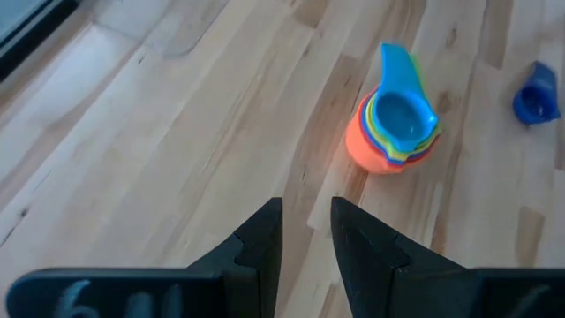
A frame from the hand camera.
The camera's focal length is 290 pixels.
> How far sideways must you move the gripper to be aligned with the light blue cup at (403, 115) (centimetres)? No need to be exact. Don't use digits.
eleven centimetres right
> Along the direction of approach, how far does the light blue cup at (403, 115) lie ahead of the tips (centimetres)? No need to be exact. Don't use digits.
eighteen centimetres
